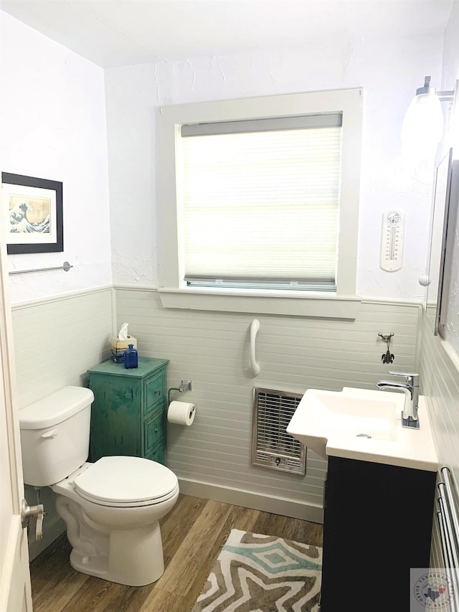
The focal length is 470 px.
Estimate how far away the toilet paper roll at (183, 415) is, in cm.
261.1
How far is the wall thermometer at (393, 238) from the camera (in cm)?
223.0
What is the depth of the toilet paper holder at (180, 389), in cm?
270.1
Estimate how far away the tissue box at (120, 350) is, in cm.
263.7
